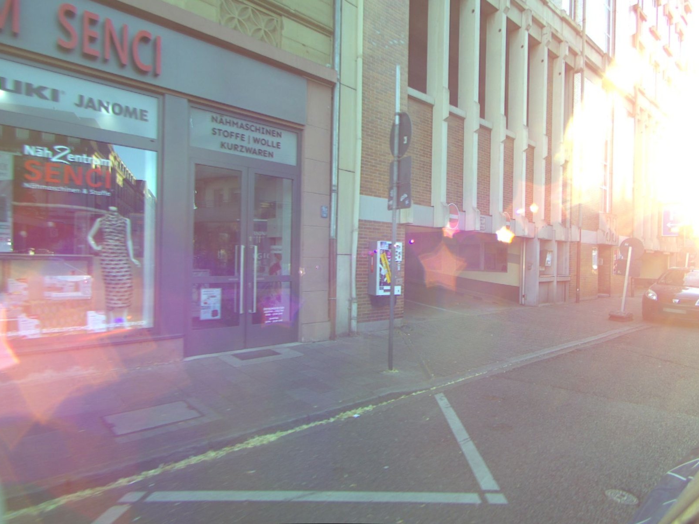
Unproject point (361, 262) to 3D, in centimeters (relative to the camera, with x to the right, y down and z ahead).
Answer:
(22, 1, 834)

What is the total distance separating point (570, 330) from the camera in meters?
9.82

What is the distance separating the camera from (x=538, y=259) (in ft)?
44.7

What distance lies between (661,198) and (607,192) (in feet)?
22.7

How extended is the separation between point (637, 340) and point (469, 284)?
271 inches

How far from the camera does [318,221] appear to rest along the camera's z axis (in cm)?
754

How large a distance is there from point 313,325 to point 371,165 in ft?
10.5

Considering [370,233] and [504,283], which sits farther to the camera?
[504,283]

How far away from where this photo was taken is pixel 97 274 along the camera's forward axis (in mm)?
6165

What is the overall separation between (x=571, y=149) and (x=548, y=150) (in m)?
2.65

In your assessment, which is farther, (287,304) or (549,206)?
(549,206)

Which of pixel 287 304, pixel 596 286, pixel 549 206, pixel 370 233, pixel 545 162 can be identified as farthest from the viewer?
pixel 596 286

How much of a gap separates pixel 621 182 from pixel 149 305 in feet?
63.6

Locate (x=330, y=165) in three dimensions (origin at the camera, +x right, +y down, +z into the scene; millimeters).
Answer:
(-346, -1651, 7709)

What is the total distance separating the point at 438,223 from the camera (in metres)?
10.0

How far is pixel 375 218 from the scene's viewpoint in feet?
28.1

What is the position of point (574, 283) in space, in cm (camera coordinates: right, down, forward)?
(783, 73, 1544)

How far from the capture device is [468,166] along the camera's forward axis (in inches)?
429

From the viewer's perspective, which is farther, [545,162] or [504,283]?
[504,283]

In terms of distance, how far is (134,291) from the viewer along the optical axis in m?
6.56

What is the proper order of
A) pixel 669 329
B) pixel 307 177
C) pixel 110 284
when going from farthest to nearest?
pixel 669 329
pixel 307 177
pixel 110 284

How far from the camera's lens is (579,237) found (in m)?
15.3

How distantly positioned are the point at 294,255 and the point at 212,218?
4.43 meters
